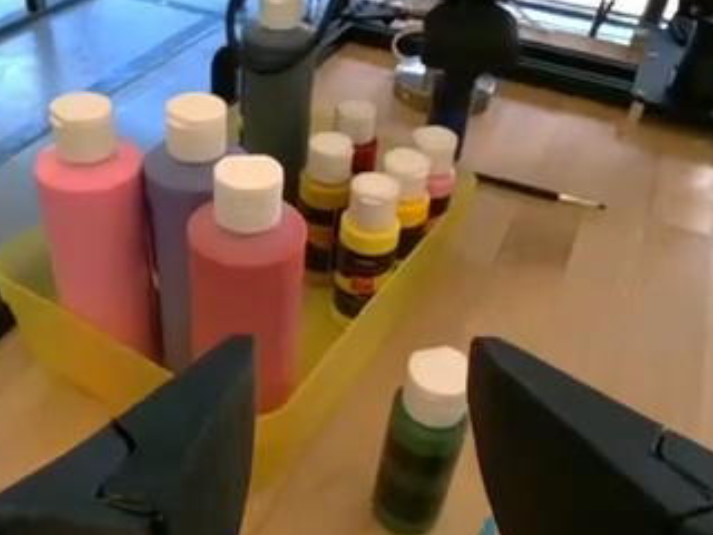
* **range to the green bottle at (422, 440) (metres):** 0.30
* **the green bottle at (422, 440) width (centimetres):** 3
